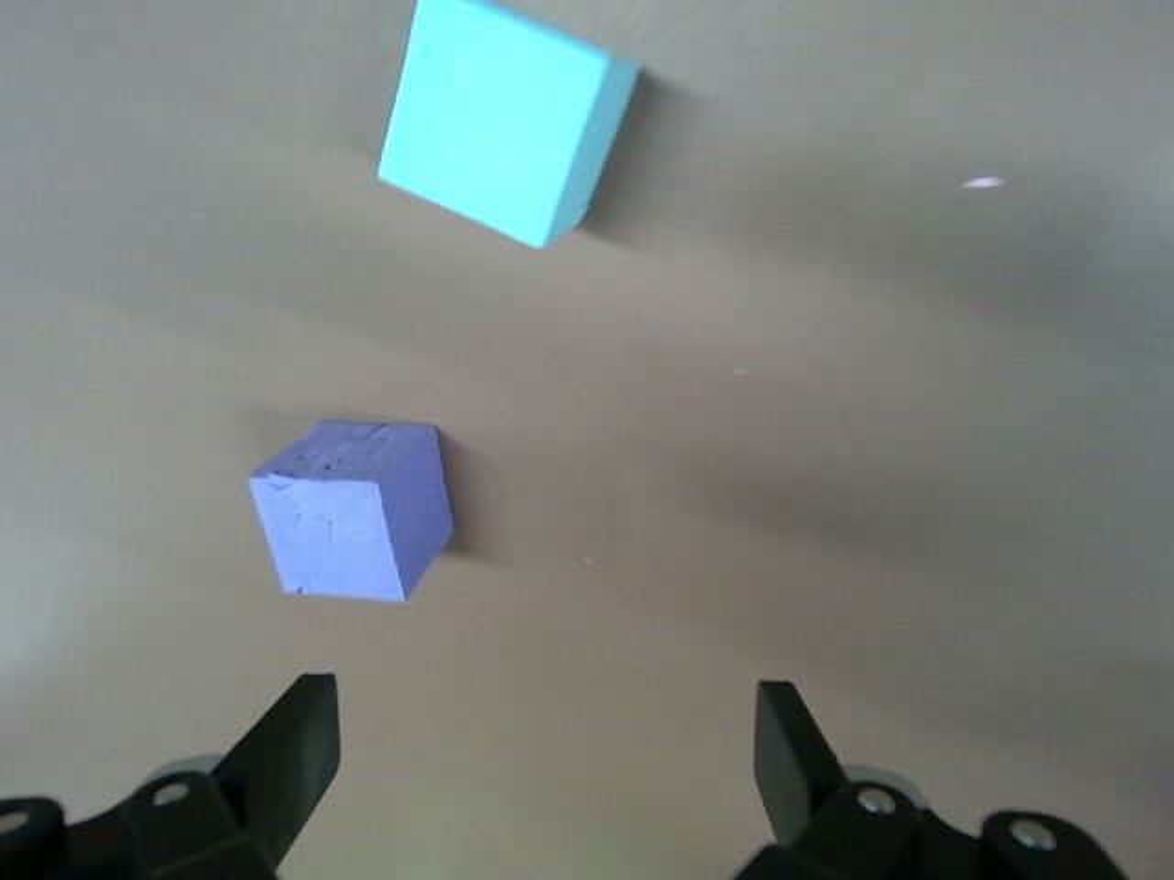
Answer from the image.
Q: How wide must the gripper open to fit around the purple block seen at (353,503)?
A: Approx. 0.085 meters
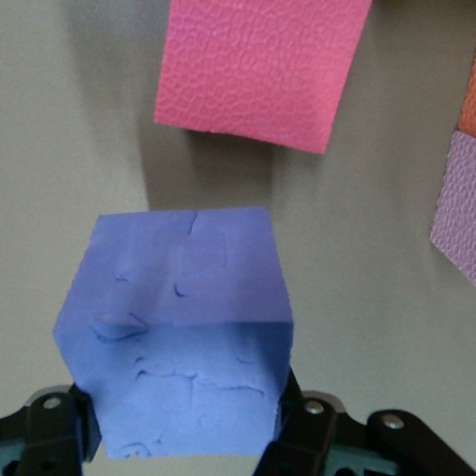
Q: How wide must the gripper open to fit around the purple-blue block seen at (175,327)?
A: Approx. 0.062 meters
